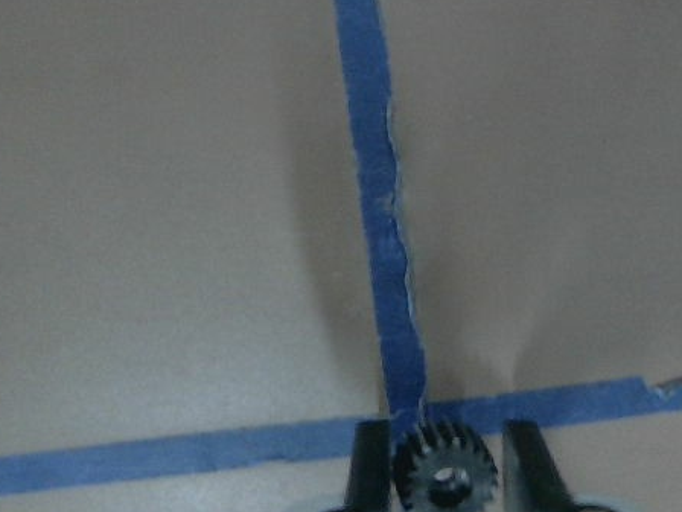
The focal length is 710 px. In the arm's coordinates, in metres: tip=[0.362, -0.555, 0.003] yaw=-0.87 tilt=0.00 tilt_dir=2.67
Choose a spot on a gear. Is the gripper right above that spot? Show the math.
Gear: at (443, 462)
Spot straight below the gripper: (446, 465)
Gap right in the picture ≈ -0.001 m
Gap up in the picture ≈ 0.005 m
Picture right, in the arm's axes = (cos(yaw), sin(yaw)) = (cos(-0.87), sin(-0.87)) = (0.645, -0.764)
Picture up, in the arm's axes = (-sin(yaw), cos(yaw)) = (0.764, 0.645)
Move = gap right × picture right + gap up × picture up = -0.001 × (0.645, -0.764) + 0.005 × (0.764, 0.645) = (0.003, 0.004) m
Goal = tip + move = (0.362, -0.555) + (0.003, 0.004) = (0.365, -0.551) m
Distance to move = √(0.003² + 0.004²) = 0.005 m
Lined up (within 0.02 m)? 0.005 < 0.02, so yes
